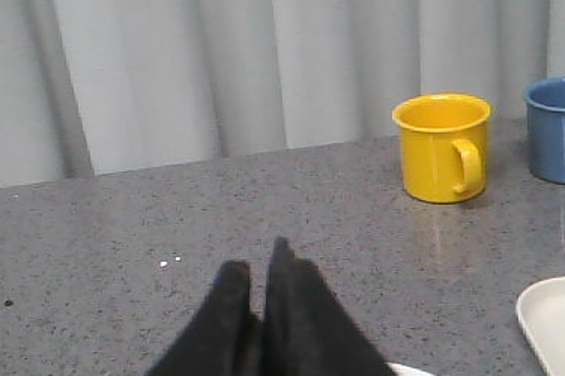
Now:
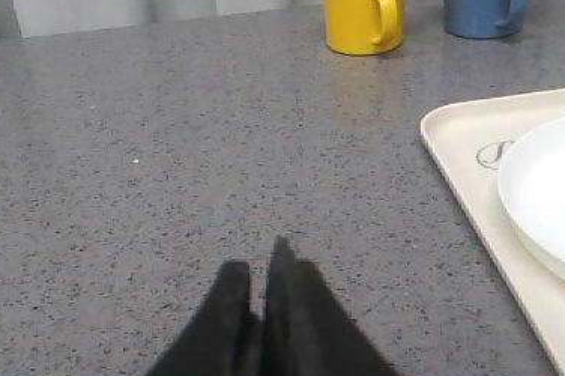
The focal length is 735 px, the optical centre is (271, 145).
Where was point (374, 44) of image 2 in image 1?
[456, 193]
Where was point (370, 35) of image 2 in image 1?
[451, 183]
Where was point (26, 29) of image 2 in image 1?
[98, 166]
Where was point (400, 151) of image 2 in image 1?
[494, 335]
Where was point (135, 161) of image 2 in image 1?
hidden
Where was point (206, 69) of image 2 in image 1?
[278, 218]
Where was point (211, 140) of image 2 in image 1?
hidden
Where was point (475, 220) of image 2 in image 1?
out of view
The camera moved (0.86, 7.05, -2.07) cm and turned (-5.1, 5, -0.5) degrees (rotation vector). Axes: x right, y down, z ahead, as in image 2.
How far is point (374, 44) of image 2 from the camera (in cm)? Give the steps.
Match in image 1: (456, 193)
Lens distortion: small
Without the rotation = (456, 193) rotated by (5.1, -5, 0.5) degrees = (389, 128)
Disparity in y = 128 - 44 = 84 px
Pixels from centre = 128 - 145 = -17 px
Depth = (focal length × move down - pixels from centre × move ahead) / disparity = (735 × 7.05 - (-17) × (-2.07)) / 84 = (5181.75 - 35.19) / 84 = 5146.56 / 84 = 61.3 cm
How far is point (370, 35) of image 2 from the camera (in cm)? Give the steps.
Match in image 1: (451, 183)
Lens distortion: small
Without the rotation = (451, 183) rotated by (5.1, -5, 0.5) degrees = (384, 119)
Disparity in y = 119 - 35 = 84 px
Pixels from centre = 119 - 145 = -26 px
Depth = (focal length × move down - pixels from centre × move ahead) / disparity = (735 × 7.05 - (-26) × (-2.07)) / 84 = (5181.75 - 53.82) / 84 = 5127.93 / 84 = 61.0 cm
